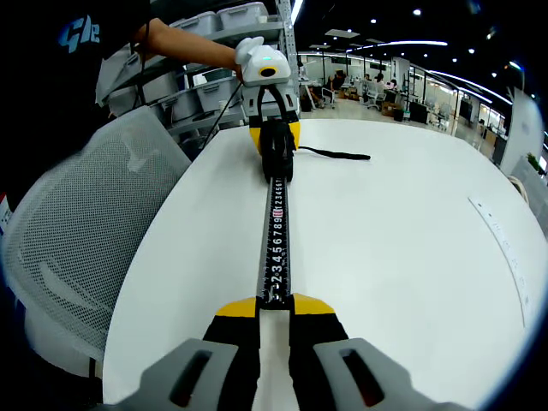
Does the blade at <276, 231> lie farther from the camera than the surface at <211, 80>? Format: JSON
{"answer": false}
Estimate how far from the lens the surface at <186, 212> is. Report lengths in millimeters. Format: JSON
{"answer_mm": 243}
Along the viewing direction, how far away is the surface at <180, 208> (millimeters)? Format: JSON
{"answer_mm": 252}
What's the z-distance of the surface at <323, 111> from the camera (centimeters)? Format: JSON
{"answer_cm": 359.9}
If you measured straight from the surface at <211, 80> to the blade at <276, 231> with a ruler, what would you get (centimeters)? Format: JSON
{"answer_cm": 142.2}
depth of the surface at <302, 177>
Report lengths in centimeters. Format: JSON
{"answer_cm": 27.6}
